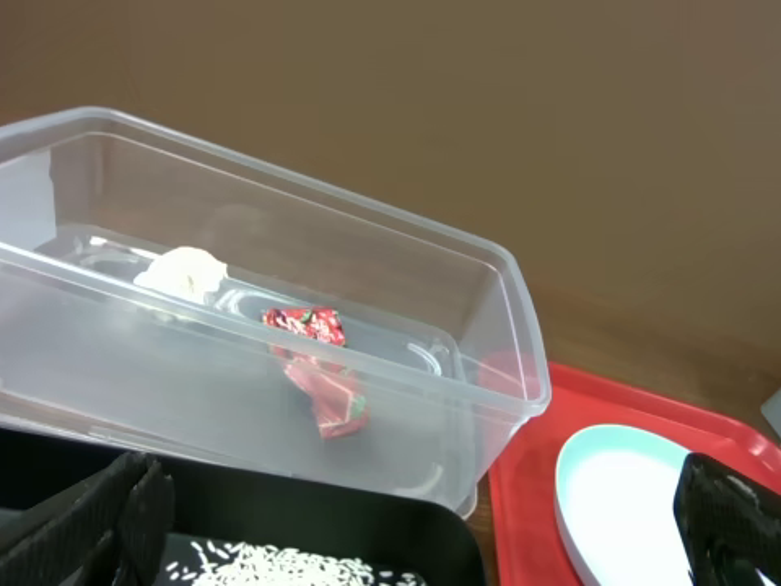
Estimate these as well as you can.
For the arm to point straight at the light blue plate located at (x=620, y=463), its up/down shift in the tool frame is 0.206 m down.
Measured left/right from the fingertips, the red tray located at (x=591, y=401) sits 0.143 m right.
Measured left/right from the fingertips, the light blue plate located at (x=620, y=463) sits 0.143 m right.
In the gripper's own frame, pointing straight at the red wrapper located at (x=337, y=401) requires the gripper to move down.
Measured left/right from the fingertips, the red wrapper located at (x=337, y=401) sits 0.040 m left.
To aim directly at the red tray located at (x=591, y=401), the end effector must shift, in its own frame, down.
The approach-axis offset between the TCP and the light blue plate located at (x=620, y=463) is 0.219 m.
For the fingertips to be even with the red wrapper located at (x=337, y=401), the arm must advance 0.131 m.
